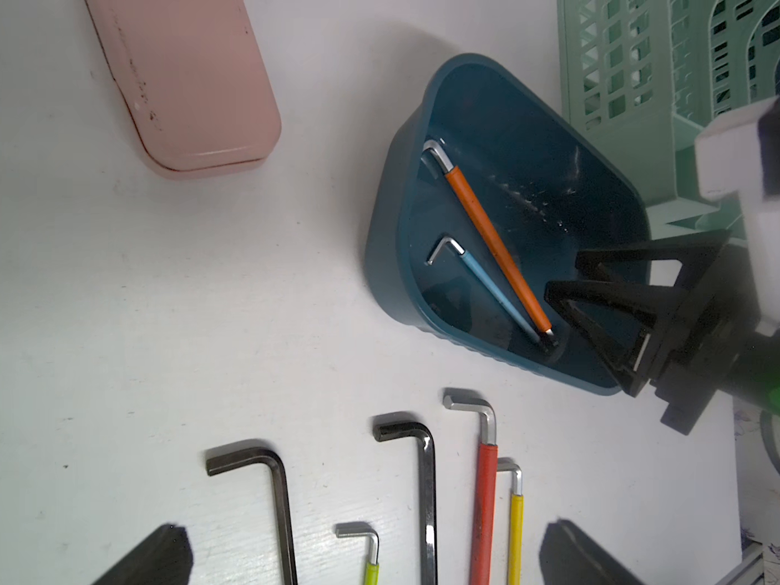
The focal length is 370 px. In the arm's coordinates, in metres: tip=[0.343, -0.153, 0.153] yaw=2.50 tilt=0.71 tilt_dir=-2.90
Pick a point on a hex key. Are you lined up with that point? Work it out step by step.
Hex key: at (258, 454)
Going straight down, the gripper lands at: (251, 434)
Offset right in the image ≈ 0.003 m
Offset up in the image ≈ -0.009 m
Image right, in the arm's axes = (cos(yaw), sin(yaw)) = (cos(2.50), sin(2.50)) = (-0.801, 0.598)
Image up, in the arm's axes = (-sin(yaw), cos(yaw)) = (-0.598, -0.801)
Move = offset right · image right + offset up · image up = 0.003 · (-0.801, 0.598) + (-0.009) · (-0.598, -0.801) = (0.003, 0.009) m
New position = tip + move = (0.343, -0.153) + (0.003, 0.009) = (0.346, -0.144) m
Length of the move = √(0.003² + 0.009²) = 0.009 m
Lined up (within 0.02 m)? 0.009 < 0.02, so yes
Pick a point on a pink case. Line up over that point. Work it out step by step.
Pink case: at (180, 47)
Going straight down, the gripper lands at: (251, 434)
Offset right in the image ≈ -0.043 m
Offset up in the image ≈ 0.184 m
Image right, in the arm's axes = (cos(yaw), sin(yaw)) = (cos(2.50), sin(2.50)) = (-0.801, 0.598)
Image up, in the arm's axes = (-sin(yaw), cos(yaw)) = (-0.598, -0.801)
Move = offset right · image right + offset up · image up = -0.043 · (-0.801, 0.598) + 0.184 · (-0.598, -0.801) = (-0.076, -0.173) m
New position = tip + move = (0.343, -0.153) + (-0.076, -0.173) = (0.267, -0.326) m
Length of the move = √((-0.076)² + (-0.173)²) = 0.189 m
Lined up already (within 0.02 m)? 0.189 ≥ 0.02, so no
